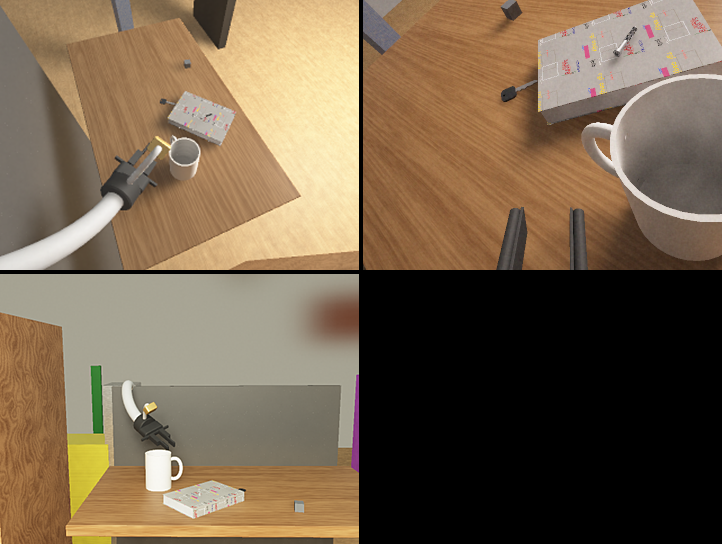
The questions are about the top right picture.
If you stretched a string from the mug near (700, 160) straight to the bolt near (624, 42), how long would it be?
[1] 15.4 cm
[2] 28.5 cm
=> 1
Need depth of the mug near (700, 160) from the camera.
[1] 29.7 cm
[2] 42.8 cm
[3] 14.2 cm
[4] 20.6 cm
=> 4
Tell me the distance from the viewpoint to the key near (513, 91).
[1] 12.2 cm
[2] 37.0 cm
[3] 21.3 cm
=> 2
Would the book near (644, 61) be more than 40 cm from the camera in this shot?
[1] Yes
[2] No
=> 2
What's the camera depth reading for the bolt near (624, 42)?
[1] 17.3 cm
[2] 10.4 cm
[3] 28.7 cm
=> 3
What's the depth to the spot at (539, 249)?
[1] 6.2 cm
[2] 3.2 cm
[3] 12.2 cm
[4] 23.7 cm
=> 4
